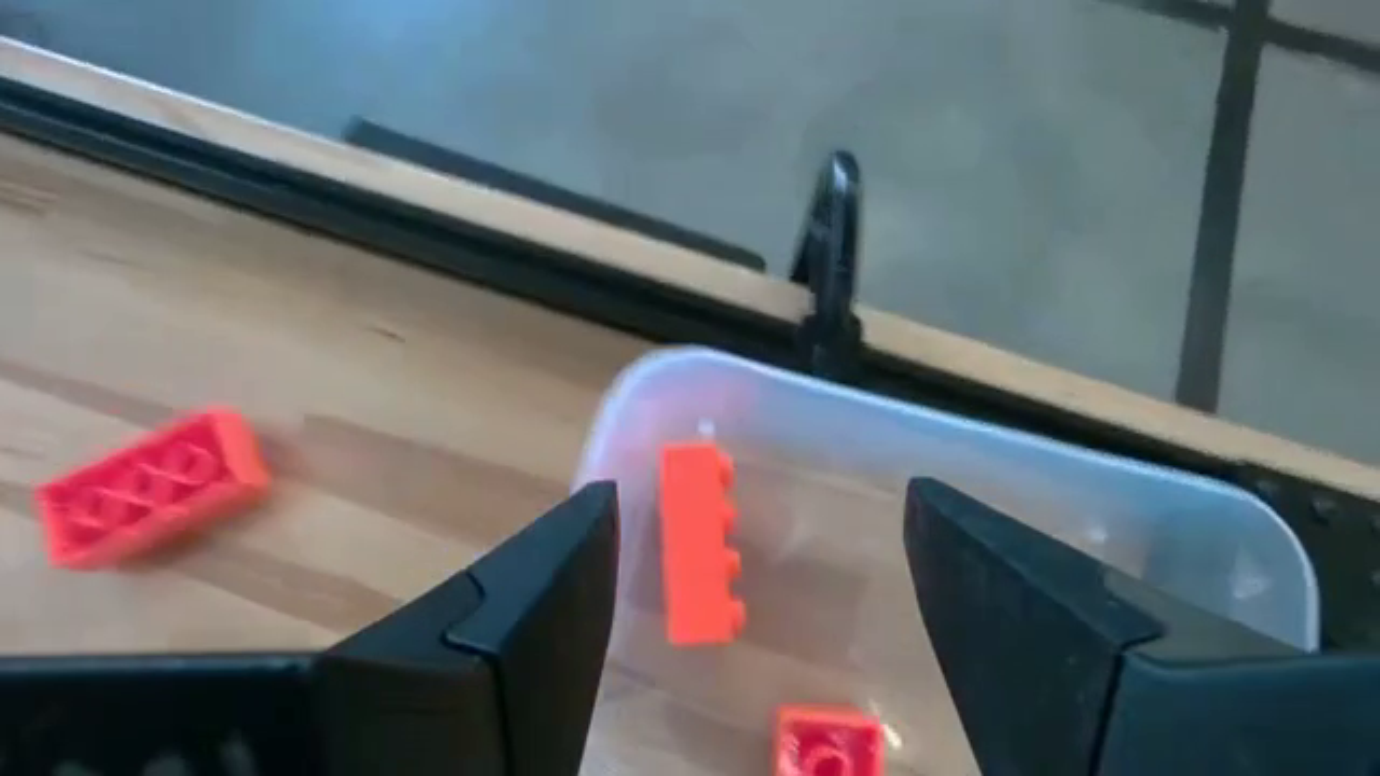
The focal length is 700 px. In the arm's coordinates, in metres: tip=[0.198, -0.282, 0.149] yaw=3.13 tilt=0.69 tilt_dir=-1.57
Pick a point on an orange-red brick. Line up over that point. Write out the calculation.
Orange-red brick: at (701, 546)
Where the gripper would land: (738, 573)
Error right in the picture ≈ -0.012 m
Error up in the picture ≈ 0.008 m
Picture right, in the arm's axes = (cos(yaw), sin(yaw)) = (cos(3.13), sin(3.13)) = (-1.000, 0.012)
Picture up, in the arm's axes = (-sin(yaw), cos(yaw)) = (-0.012, -1.000)
Move = error right · picture right + error up · picture up = -0.012 · (-1.000, 0.012) + 0.008 · (-0.012, -1.000) = (0.012, -0.008) m
New position = tip + move = (0.198, -0.282) + (0.012, -0.008) = (0.210, -0.290) m
Distance to move = √(0.012² + (-0.008)²) = 0.014 m
Lined up already (within 0.02 m)? 0.014 < 0.02, so yes
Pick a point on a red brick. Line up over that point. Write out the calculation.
Red brick: at (831, 746)
Where the gripper would land: (738, 573)
Error right in the picture ≈ 0.029 m
Error up in the picture ≈ -0.053 m
Picture right, in the arm's axes = (cos(yaw), sin(yaw)) = (cos(3.13), sin(3.13)) = (-1.000, 0.012)
Picture up, in the arm's axes = (-sin(yaw), cos(yaw)) = (-0.012, -1.000)
Move = error right · picture right + error up · picture up = 0.029 · (-1.000, 0.012) + (-0.053) · (-0.012, -1.000) = (-0.028, 0.053) m
New position = tip + move = (0.198, -0.282) + (-0.028, 0.053) = (0.170, -0.229) m
Distance to move = √((-0.028)² + 0.053²) = 0.060 m
Lined up already (within 0.02 m)? 0.060 ≥ 0.02, so no
